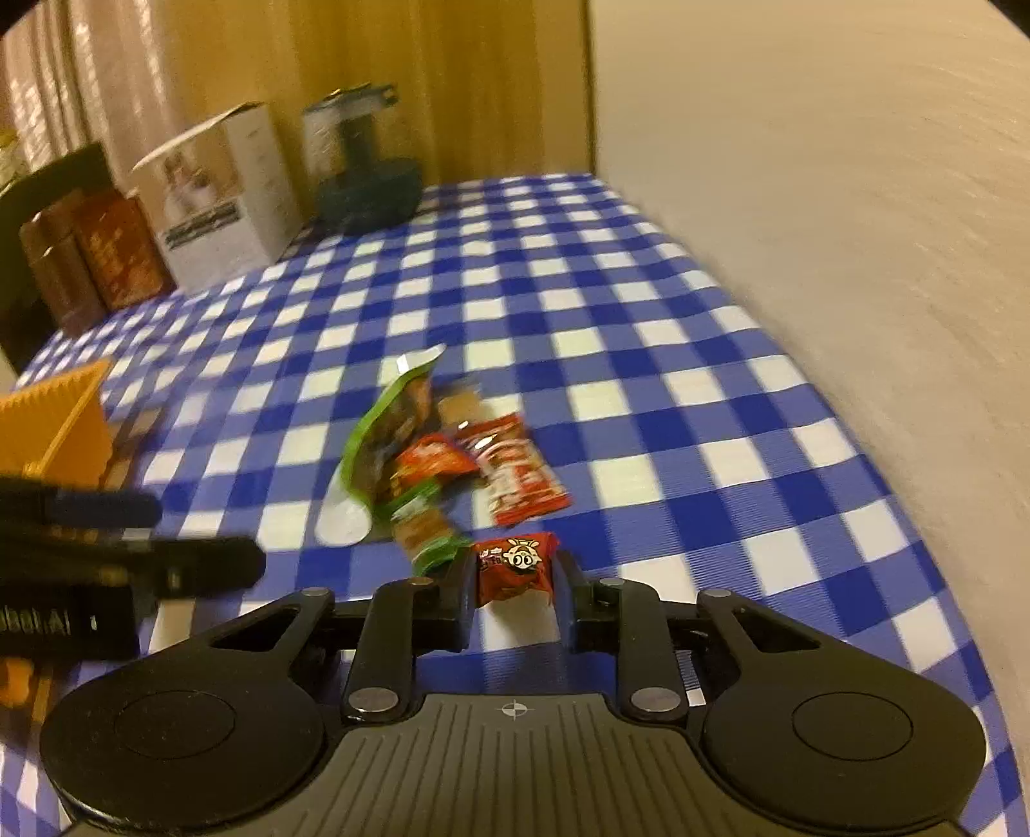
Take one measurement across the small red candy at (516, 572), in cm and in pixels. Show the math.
Physical size: about 1.8 cm
Edges: (512, 537), (520, 595)
Apparent size = sqrt((520 - 512)^2 + (595 - 537)^2) = 59 px
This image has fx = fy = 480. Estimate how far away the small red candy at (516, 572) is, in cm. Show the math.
Distance from the camera = focal length * physical size / apparent size = 480 * 1.8 / 59 = 14.6 cm
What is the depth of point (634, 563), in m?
0.182
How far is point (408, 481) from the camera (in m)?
0.203
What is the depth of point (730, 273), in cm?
31.5
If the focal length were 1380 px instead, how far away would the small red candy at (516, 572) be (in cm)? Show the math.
Distance from the camera = focal length * physical size / apparent size = 1380 * 1.8 / 59 = 42.1 cm
